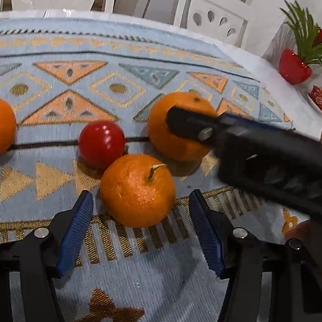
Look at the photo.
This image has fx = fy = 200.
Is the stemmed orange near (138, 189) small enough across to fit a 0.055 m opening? yes
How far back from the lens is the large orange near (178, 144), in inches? around 5.6 in
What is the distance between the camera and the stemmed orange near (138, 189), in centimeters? around 10.3 cm
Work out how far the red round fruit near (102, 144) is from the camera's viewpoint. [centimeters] around 12.4 cm
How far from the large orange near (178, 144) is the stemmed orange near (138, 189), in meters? around 0.053 m
